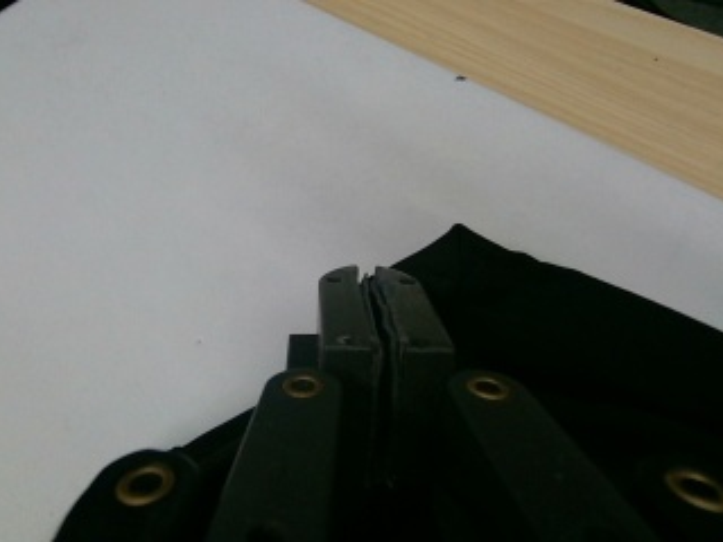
Between the white table cover at x=118, y=170 and point x=665, y=242, what's the distance?
=> 17.4 centimetres
What's the length of the vector from point x=642, y=150 to point x=258, y=287?
=> 14.7 centimetres
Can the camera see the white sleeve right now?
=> no
